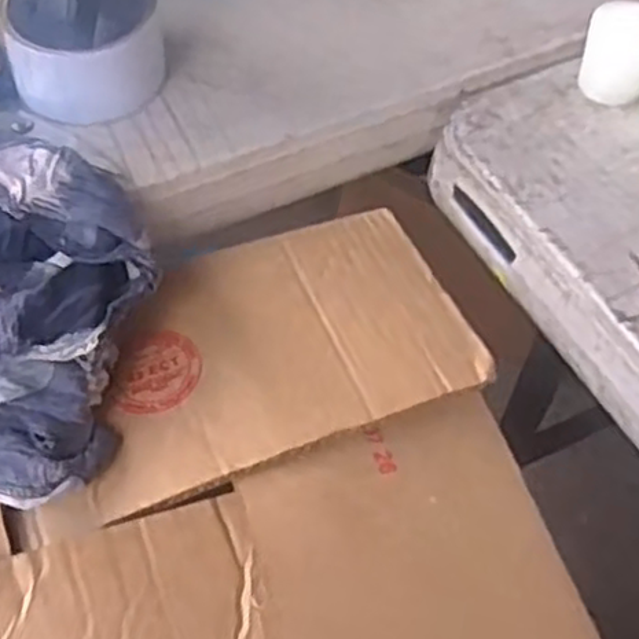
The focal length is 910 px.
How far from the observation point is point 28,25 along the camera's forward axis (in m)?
0.488

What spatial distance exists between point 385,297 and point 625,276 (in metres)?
0.113

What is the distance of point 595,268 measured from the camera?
43.6 cm

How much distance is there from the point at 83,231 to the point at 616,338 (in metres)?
0.249

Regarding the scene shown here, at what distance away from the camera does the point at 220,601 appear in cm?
38.5

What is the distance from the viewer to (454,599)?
0.386 metres

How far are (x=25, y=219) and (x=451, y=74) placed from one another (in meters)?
0.250

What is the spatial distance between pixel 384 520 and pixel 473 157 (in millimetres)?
195

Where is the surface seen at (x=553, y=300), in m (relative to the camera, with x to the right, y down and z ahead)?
(0.111, -0.009, 0.449)

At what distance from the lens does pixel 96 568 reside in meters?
0.380

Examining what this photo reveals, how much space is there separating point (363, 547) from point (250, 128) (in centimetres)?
22.3

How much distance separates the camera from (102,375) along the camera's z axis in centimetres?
41.2

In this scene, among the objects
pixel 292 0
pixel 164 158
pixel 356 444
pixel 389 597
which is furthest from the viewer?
pixel 292 0

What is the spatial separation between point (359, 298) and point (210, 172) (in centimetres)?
10.1

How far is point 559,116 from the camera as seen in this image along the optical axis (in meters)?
0.500

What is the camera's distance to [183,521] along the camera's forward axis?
398mm

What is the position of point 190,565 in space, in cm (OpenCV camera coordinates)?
(-5.6, 10.5, 38.9)

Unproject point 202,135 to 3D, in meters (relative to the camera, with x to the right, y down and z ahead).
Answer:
(-0.062, -0.097, 0.478)

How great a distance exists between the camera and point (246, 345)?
0.449 meters

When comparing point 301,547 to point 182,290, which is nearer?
point 301,547

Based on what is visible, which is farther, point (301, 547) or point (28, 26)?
point (28, 26)

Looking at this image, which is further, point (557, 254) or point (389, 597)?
point (557, 254)

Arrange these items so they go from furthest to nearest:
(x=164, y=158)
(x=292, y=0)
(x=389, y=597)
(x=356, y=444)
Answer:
(x=292, y=0)
(x=164, y=158)
(x=356, y=444)
(x=389, y=597)
